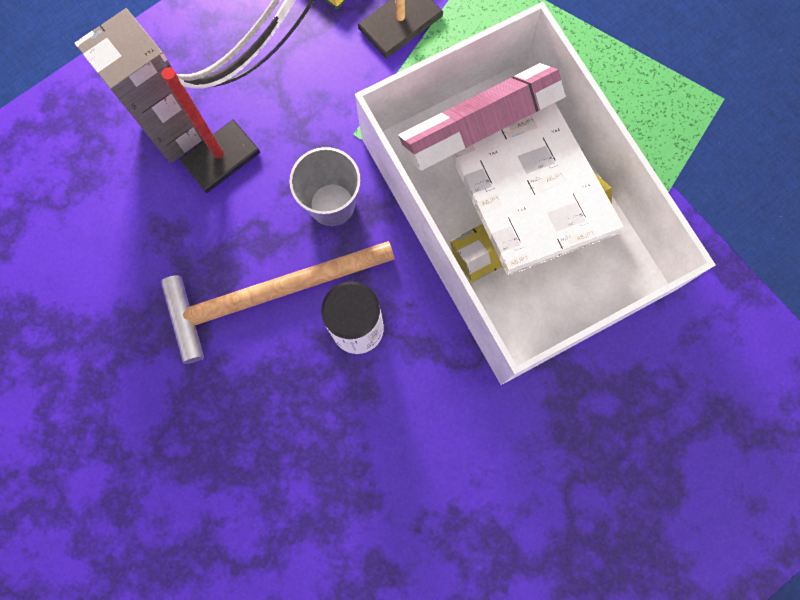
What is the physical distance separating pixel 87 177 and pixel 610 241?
703mm

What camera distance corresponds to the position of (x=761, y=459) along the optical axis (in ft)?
2.865

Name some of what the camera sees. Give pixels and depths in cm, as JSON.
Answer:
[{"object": "box", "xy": [482, 115], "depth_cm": 84.0}, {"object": "book", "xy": [535, 191], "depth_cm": 85.3}]

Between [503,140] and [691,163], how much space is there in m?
1.108

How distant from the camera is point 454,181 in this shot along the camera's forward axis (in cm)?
95.2

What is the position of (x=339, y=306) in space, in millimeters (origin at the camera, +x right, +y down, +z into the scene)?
(-67, 7, 796)

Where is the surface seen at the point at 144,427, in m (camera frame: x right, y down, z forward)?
(-0.319, 0.159, 0.891)

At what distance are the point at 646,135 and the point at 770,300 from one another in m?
0.269

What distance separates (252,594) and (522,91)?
0.675 metres

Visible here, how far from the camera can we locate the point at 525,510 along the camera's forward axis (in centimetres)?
86.4

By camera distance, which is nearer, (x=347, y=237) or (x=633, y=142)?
(x=633, y=142)

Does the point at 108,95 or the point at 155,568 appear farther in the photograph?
the point at 108,95

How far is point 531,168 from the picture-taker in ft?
2.835

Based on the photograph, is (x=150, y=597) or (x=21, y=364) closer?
(x=150, y=597)

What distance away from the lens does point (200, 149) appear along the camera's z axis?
3.127ft

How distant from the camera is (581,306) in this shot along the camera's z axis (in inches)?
35.93

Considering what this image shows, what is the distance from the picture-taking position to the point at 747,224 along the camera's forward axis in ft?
5.771

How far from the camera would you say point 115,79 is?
773 mm
